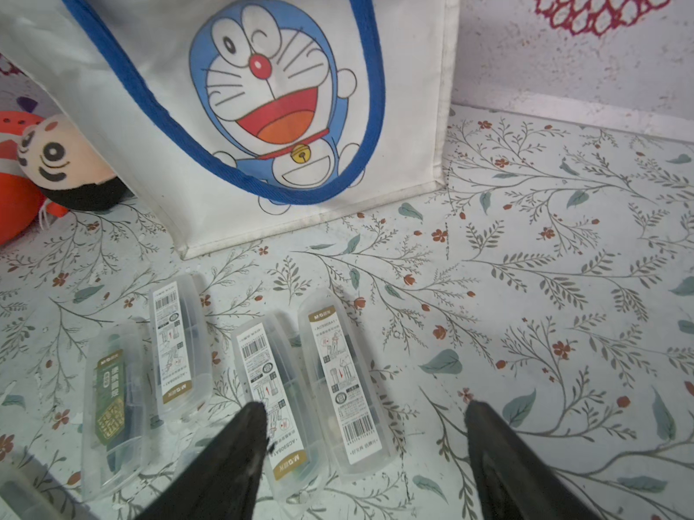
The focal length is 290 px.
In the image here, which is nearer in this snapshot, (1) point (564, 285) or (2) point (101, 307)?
(1) point (564, 285)

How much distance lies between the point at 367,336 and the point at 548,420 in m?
0.149

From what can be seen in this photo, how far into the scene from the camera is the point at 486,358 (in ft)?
0.773

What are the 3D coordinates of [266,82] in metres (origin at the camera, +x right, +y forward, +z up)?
(-0.063, 0.234, 0.132)

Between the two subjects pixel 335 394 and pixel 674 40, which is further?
pixel 674 40

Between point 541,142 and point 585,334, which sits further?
point 541,142

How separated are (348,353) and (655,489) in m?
0.218

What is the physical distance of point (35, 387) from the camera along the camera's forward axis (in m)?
0.296

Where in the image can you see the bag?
(157,134)

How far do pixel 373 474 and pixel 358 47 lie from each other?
307 mm

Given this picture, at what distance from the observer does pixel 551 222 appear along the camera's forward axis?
29.2cm

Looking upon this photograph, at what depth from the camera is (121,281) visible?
349 millimetres

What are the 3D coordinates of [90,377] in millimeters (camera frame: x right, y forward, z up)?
(-221, 271, -95)

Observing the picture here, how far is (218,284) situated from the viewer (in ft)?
1.060

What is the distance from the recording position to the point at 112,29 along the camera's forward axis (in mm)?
189

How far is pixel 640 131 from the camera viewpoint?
348mm

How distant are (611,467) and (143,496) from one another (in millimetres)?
335

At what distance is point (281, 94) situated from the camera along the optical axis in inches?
9.56
